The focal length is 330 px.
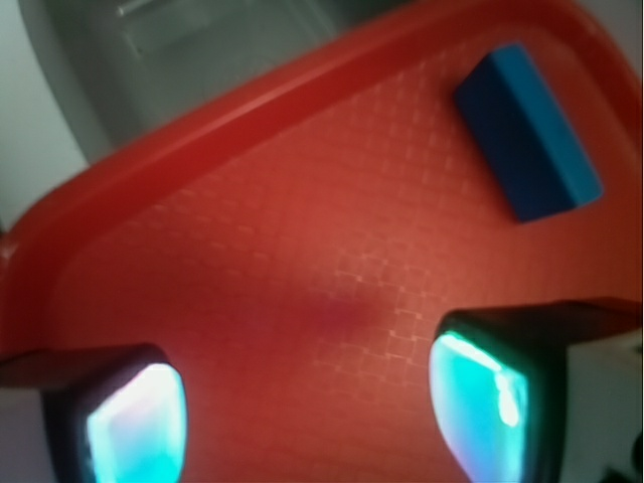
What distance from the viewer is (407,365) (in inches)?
4.74

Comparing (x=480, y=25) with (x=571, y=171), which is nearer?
(x=571, y=171)

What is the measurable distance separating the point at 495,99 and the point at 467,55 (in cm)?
4.0

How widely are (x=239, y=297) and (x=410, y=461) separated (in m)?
0.086

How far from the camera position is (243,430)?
114mm

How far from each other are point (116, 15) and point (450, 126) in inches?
6.56

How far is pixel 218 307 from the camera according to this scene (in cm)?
11.8

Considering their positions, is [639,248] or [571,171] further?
[639,248]

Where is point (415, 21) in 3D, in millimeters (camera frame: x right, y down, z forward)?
(42, -87, 123)

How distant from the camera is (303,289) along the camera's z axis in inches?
4.78

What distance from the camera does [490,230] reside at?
130mm

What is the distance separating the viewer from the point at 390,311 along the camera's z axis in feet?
0.403

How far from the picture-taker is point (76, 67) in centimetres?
13.1

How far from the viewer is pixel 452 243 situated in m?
0.128

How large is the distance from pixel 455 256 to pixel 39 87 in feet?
0.598

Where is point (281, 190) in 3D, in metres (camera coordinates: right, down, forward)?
(-0.009, -0.021, 0.126)

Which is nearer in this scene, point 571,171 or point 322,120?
point 571,171

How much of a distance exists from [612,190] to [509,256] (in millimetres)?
65

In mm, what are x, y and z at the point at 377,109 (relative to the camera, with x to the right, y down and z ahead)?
(29, -56, 133)

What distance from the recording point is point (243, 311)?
119 millimetres
